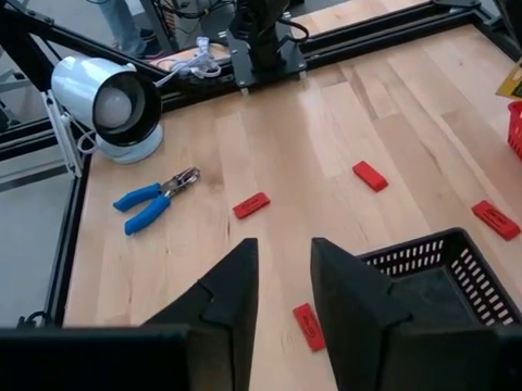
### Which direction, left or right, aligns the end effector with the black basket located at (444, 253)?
Right

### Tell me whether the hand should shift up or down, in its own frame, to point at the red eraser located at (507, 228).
Down

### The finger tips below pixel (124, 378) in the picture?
No

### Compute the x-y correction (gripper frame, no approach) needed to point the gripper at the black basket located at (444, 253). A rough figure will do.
Right 19 cm, down 13 cm

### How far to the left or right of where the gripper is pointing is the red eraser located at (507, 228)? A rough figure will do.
Right 27 cm

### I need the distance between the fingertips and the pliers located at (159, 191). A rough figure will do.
Around 45 cm

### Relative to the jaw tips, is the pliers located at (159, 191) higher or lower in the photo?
Higher

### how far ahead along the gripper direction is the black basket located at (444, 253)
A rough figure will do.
Around 23 cm

